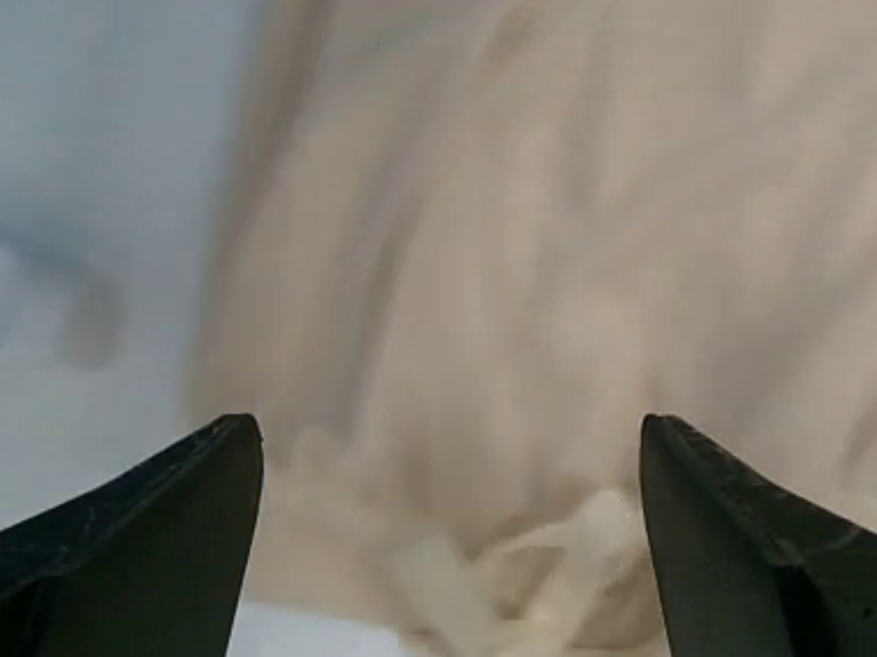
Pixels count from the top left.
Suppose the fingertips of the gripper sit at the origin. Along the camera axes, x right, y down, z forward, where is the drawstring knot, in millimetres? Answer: 21, 63, 119
